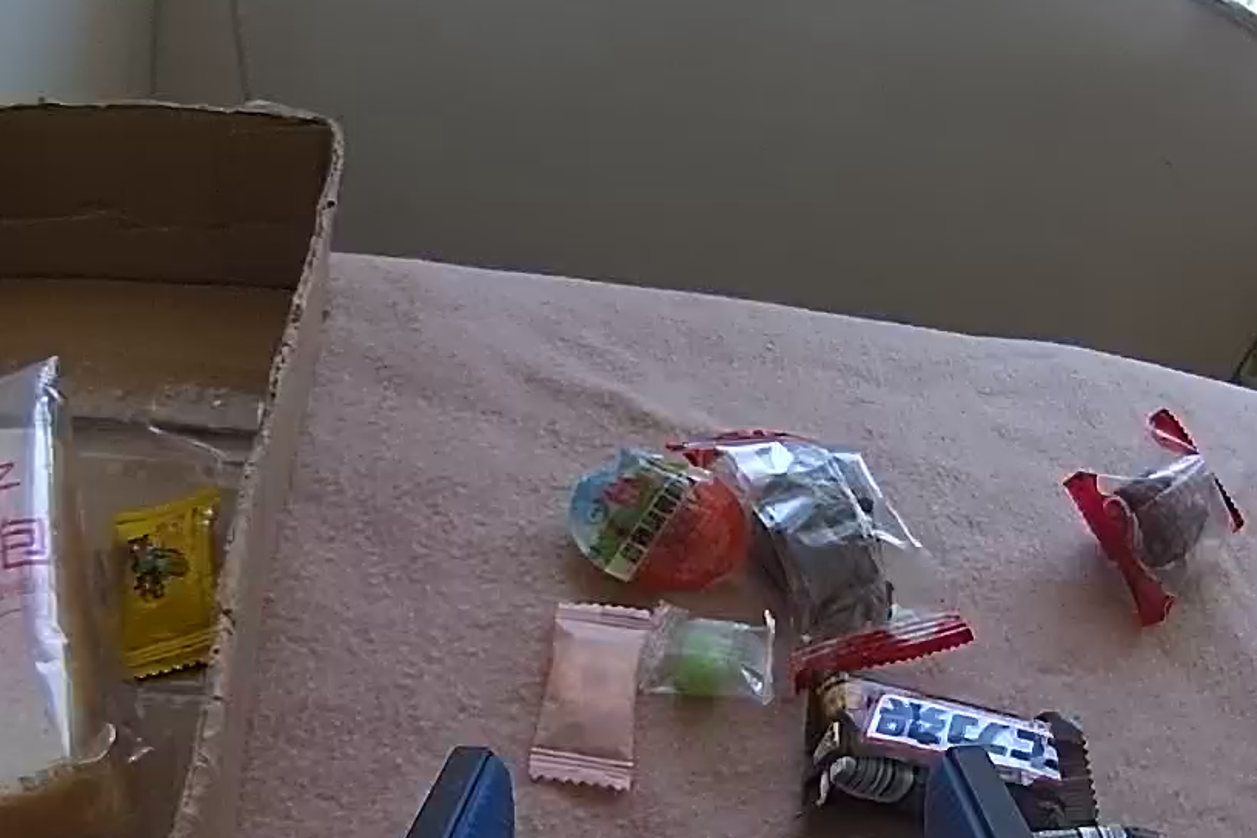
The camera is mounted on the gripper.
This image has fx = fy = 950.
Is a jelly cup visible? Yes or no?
Yes
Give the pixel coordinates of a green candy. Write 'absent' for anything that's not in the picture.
(709, 660)
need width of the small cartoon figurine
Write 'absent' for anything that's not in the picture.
absent
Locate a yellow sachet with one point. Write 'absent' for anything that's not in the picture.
(170, 579)
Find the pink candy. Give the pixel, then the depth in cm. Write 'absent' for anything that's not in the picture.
(590, 695), 21 cm
